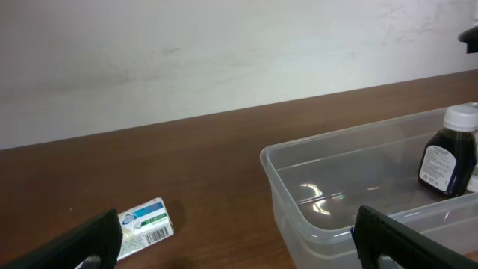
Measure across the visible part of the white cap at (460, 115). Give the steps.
Physical size ≈ 3.1 cm
Opposite edges: (460, 104), (460, 131)
Apparent size = 131 - 104 = 27 px
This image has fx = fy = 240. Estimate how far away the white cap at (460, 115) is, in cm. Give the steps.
Depth = focal length * physical size / apparent size = 240 * 3.1 / 27 = 27.6 cm
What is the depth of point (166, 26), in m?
0.52
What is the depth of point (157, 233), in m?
0.29
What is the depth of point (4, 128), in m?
0.55
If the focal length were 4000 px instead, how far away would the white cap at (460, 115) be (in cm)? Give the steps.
Depth = focal length * physical size / apparent size = 4000 * 3.1 / 27 = 459.3 cm
